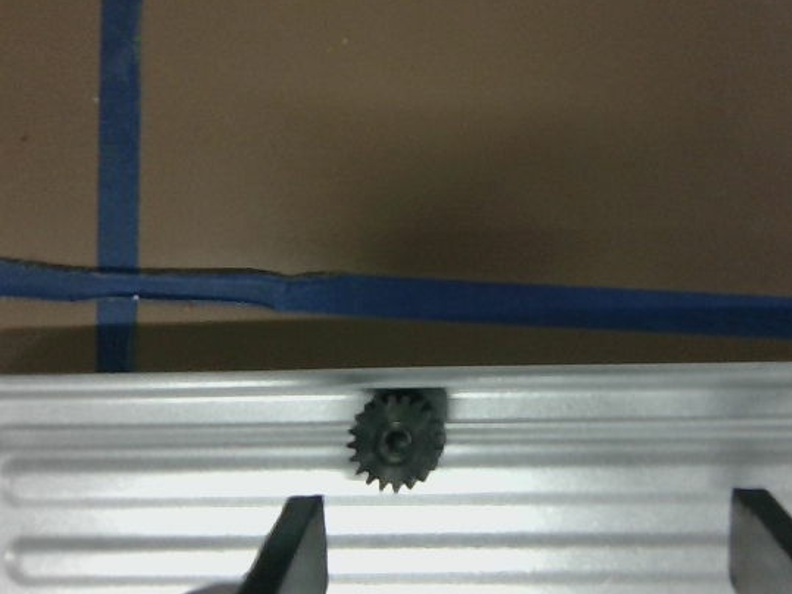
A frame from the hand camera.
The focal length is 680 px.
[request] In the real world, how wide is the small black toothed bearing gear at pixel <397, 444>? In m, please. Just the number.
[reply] 0.020
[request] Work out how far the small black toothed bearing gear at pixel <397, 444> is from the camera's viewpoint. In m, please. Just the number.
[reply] 0.157
